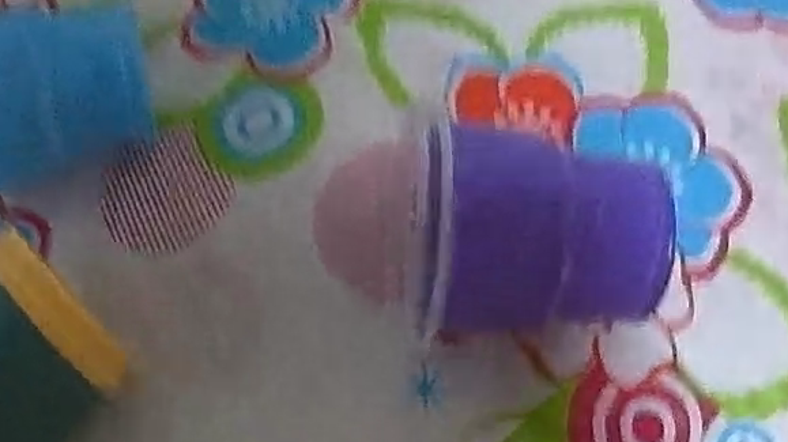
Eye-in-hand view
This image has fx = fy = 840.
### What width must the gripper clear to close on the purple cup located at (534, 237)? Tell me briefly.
Roughly 2.2 inches.

